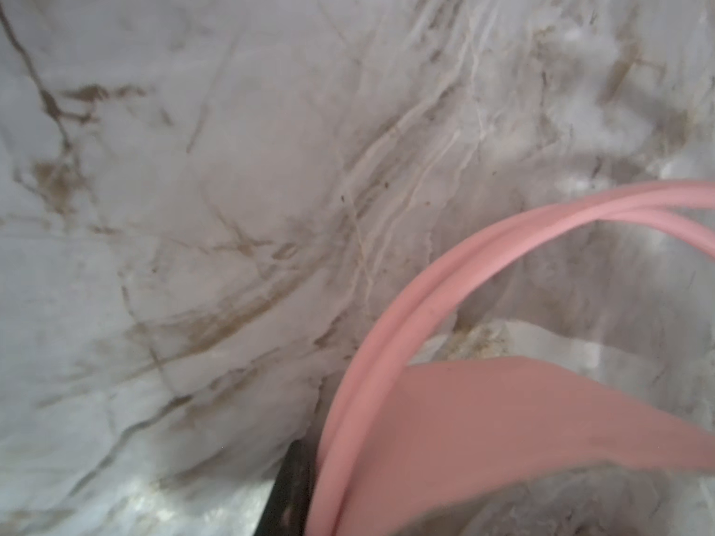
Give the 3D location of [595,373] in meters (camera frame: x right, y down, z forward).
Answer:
(0.092, 0.039, 0.131)

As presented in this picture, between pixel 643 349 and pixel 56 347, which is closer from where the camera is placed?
pixel 56 347

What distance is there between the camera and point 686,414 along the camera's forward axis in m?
0.15

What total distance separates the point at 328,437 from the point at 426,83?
10.0 cm

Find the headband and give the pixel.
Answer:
(447, 287)

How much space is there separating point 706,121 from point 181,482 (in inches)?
8.74

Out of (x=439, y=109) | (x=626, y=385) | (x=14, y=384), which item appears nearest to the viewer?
(x=14, y=384)

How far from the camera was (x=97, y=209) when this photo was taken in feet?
0.24

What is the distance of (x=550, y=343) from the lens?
12.3 cm

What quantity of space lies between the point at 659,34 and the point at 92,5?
17.9 centimetres

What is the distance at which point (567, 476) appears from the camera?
13.1 centimetres

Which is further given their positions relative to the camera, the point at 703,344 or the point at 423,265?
the point at 703,344

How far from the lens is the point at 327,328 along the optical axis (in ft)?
0.31

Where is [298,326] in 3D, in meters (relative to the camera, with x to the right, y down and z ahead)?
(-0.018, 0.016, 0.092)

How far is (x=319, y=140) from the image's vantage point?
0.296ft

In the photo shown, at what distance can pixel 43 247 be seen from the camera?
70 mm

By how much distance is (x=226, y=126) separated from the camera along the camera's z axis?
0.269ft
